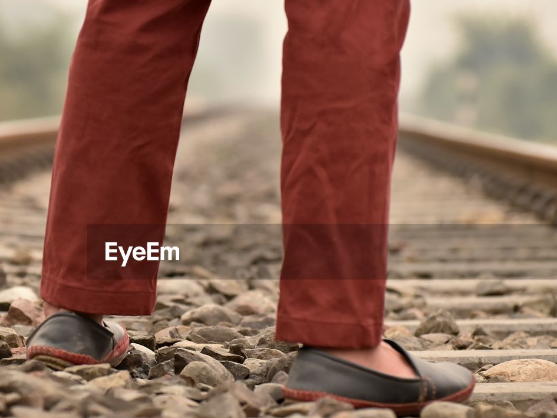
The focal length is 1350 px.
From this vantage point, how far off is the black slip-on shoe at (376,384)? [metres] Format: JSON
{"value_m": 1.80}
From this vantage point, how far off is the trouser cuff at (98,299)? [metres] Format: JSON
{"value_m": 1.91}
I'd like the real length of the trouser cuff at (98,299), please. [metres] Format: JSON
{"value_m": 0.16}
